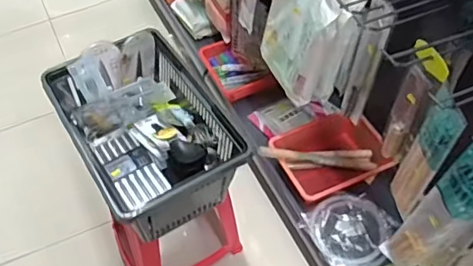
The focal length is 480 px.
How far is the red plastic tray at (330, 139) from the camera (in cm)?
160.9
